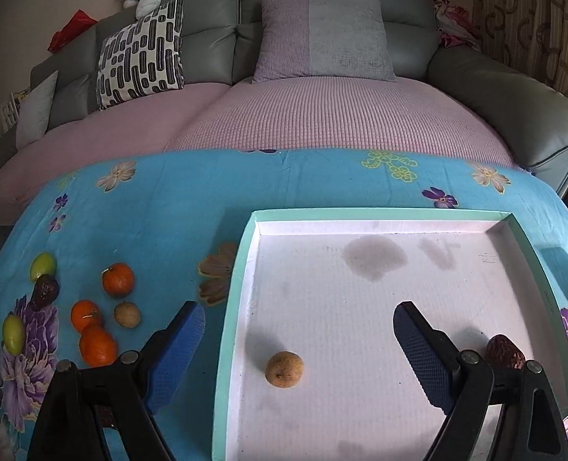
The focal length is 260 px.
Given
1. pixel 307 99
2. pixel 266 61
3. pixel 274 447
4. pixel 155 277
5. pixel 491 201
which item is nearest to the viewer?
pixel 274 447

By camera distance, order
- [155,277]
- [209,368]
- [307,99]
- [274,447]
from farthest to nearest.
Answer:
1. [307,99]
2. [155,277]
3. [209,368]
4. [274,447]

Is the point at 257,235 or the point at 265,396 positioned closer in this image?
the point at 265,396

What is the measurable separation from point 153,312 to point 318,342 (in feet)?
0.488

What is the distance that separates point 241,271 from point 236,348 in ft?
0.198

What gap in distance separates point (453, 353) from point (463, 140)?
18.87 inches

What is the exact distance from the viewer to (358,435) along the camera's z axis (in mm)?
126

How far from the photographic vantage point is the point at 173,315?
0.667 ft

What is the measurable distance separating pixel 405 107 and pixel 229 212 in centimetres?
42.4

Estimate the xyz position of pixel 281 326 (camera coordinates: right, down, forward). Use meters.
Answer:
(-0.002, 0.074, 0.189)

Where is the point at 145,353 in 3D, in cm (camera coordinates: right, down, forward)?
(-4.8, 4.1, 7.0)

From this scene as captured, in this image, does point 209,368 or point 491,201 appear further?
point 491,201

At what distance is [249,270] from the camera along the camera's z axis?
8.66 inches

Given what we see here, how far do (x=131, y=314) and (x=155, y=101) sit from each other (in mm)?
708

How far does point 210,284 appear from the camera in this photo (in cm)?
22.5

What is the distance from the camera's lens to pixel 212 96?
72.8cm

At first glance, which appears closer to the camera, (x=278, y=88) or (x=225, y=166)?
(x=225, y=166)

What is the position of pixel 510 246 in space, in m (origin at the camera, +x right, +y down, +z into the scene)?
(0.254, 0.017, 0.205)

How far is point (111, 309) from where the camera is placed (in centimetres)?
20.7

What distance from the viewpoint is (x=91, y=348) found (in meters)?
0.154

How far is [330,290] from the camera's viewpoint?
206mm

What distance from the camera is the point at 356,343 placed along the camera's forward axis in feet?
0.569

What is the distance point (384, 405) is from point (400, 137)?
402 mm
